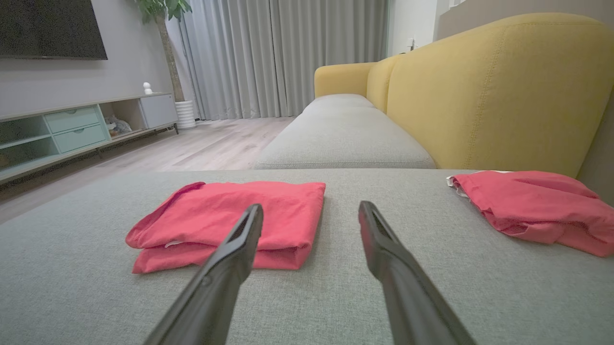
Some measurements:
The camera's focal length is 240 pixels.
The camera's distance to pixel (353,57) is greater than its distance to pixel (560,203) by 10.0 feet.
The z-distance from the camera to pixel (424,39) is 5.6 feet.
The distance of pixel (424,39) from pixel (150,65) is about 10.1 feet.
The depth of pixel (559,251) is 0.8 feet.
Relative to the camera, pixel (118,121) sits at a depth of 7.6 feet.
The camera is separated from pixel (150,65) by 9.4 feet.
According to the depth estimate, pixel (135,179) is 1.7 feet from the camera.
